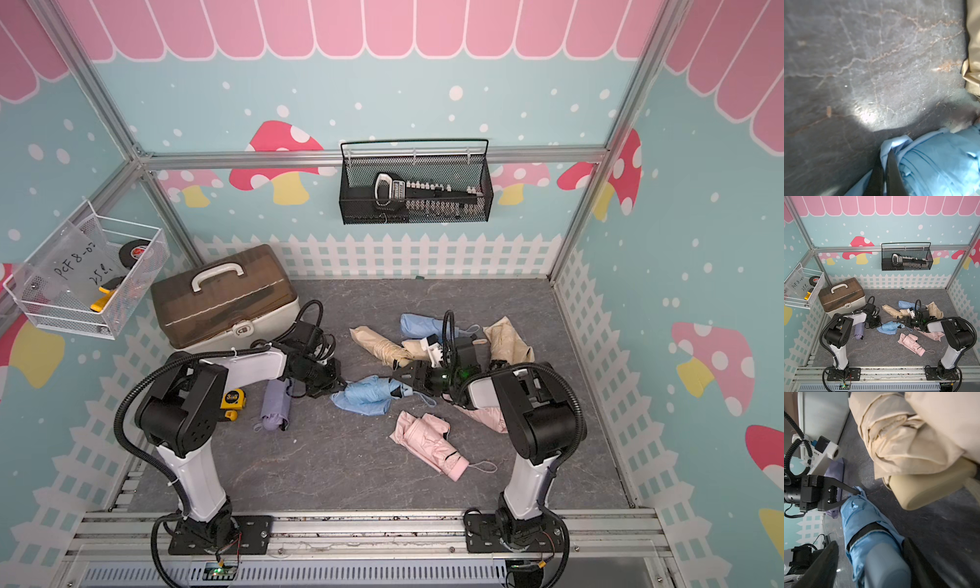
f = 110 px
The Euclidean distance from the gripper fingertips to the beige umbrella at (909, 442) is 8.5 centimeters.
